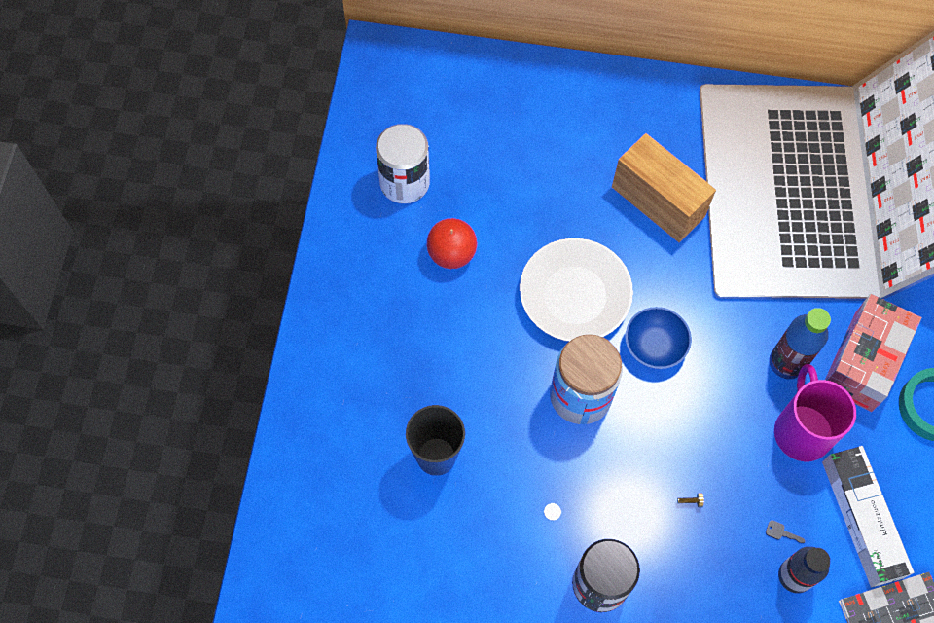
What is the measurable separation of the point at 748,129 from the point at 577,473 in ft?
1.96

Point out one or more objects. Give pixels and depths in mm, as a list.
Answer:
- box (873,350): 1647 mm
- block (663,187): 1724 mm

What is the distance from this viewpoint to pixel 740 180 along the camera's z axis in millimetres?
1811

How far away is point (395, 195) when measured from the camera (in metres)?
1.78

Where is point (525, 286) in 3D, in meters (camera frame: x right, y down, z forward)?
(0.083, -0.035, 1.732)

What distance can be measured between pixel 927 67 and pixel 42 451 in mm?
1706

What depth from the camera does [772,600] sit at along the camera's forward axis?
1587mm

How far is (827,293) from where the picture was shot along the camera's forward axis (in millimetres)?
1742

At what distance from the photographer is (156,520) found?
7.527 feet

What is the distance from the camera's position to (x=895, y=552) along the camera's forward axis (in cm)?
157.1

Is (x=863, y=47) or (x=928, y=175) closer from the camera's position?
(x=928, y=175)

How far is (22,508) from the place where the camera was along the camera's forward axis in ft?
7.55

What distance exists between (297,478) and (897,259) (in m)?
0.89

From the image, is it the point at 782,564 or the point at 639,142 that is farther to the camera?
the point at 639,142

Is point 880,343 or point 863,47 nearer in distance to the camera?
point 880,343

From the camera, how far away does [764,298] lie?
1.75 meters

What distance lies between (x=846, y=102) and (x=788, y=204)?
0.676 ft

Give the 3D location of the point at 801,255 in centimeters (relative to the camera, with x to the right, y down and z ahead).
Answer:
(48.3, -8.1, 176.4)
